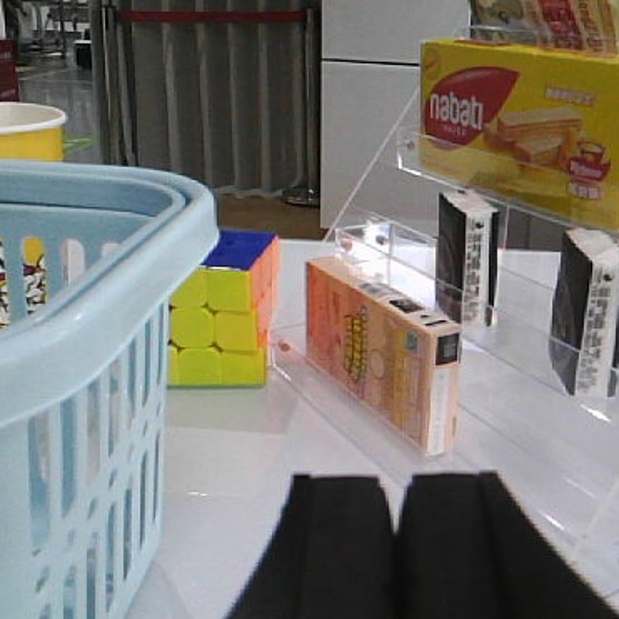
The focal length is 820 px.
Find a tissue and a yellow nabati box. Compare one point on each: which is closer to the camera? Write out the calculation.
Tissue: at (589, 312), depth: about 40.9 cm
Yellow nabati box: at (544, 107), depth: about 48.1 cm
Depths: 40.9 < 48.1
Closer to the camera: tissue
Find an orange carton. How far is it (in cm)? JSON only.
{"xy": [382, 354], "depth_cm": 51.4}
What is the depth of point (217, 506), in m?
0.456
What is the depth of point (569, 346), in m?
0.419
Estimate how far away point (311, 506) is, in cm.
10.5
